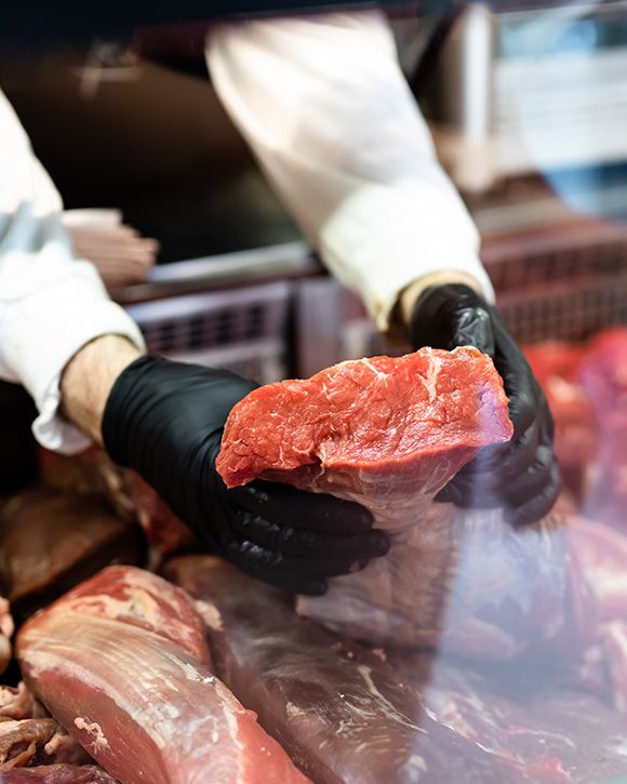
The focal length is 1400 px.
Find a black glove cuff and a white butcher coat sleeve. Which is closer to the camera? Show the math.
Black glove cuff: at (129, 408), depth ≈ 95.7 cm
White butcher coat sleeve: at (347, 148), depth ≈ 116.0 cm
Comparison: 95.7 < 116.0
Answer: black glove cuff
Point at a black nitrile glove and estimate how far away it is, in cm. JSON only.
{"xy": [194, 489], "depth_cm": 92.1}
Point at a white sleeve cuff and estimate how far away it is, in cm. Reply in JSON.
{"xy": [399, 241], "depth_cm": 110.7}
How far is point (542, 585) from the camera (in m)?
0.988
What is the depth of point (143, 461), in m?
0.957
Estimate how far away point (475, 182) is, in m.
1.407
